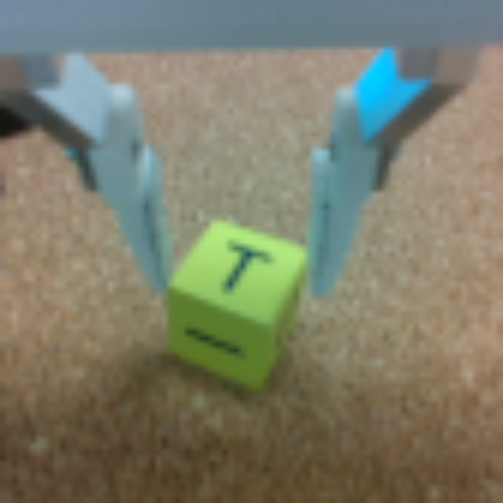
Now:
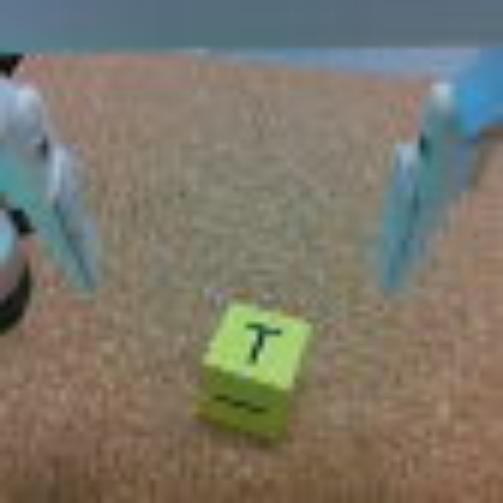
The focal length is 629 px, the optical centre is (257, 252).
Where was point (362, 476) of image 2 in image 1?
[357, 442]
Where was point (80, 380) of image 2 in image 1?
[37, 300]
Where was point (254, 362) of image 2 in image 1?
[231, 289]
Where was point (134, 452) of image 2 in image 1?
[84, 387]
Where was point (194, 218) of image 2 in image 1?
[201, 135]
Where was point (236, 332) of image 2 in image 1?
[217, 253]
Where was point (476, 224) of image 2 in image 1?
out of view
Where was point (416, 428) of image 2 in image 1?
[432, 392]
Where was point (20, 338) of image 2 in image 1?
out of view
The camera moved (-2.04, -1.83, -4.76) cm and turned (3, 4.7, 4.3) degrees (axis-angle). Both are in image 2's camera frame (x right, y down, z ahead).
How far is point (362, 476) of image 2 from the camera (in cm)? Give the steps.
Same point in image 1: (357, 442)
Lens distortion: small
Corrected for the turn = (357, 442) rotated by (-3, -4.7, -4.3) degrees = (321, 470)
Disparity in x = 321 - 362 = -41 px
Pixels from centre = 321 - 257 = 64 px
Depth = (focal length * move right - pixels from centre * move ahead) / disparity = (629 * (-2.04) - 64 * (-4.76)) / (-41) = (-1283.16 - (-304.64)) / (-41) = -978.52 / (-41) = 23.9 cm
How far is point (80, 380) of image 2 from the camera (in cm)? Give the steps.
Same point in image 1: (37, 300)
Lens distortion: small
Corrected for the turn = (37, 300) rotated by (-3, -4.7, -4.3) degrees = (-19, 354)
Disparity in x = -19 - 80 = -99 px
Pixels from centre = -19 - 257 = -276 px
Depth = (focal length * move right - pixels from centre * move ahead) / disparity = (629 * (-2.04) - (-276) * (-4.76)) / (-99) = (-1283.16 - 1313.76) / (-99) = -2596.92 / (-99) = 26.2 cm
